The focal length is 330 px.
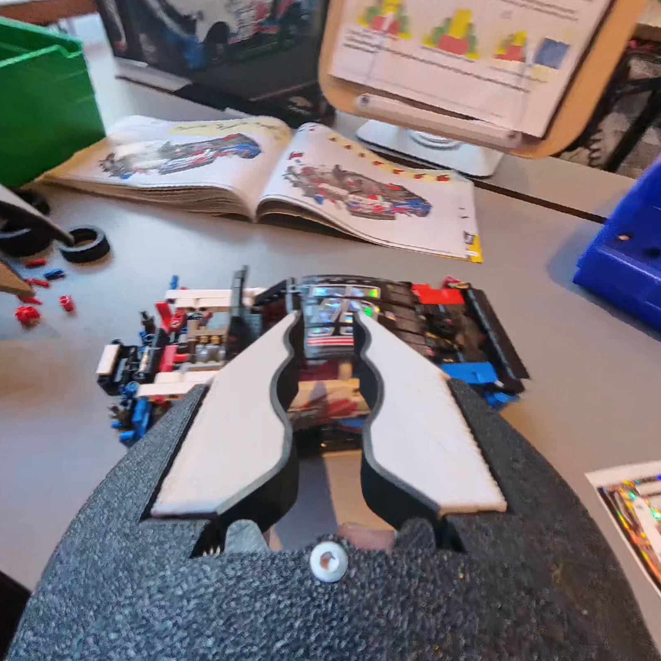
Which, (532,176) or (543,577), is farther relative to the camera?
(532,176)

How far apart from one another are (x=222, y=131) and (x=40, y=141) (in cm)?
20.8

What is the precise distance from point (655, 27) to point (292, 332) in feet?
5.750

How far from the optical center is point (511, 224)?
0.434 metres

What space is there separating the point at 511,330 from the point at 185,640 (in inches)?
13.44

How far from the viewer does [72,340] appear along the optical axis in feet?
0.892

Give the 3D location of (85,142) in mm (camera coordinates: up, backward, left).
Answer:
(244, -452, 320)

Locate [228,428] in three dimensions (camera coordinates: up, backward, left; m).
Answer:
(-0.024, -0.078, 0.024)

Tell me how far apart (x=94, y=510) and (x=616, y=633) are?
0.087 m

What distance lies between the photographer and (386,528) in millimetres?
202

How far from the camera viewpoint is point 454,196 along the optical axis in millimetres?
463

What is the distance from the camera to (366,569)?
0.049 metres

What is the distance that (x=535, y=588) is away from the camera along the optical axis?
5.0 centimetres

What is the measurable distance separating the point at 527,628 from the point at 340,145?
512mm

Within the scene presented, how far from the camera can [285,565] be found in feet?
0.161

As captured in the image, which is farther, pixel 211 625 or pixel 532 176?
pixel 532 176

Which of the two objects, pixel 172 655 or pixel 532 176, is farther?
pixel 532 176

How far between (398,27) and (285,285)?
401mm

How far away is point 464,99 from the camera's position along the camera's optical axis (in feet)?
1.409

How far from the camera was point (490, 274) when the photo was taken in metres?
0.369

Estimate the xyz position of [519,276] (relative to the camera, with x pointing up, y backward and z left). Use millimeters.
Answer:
(58, -371, -209)
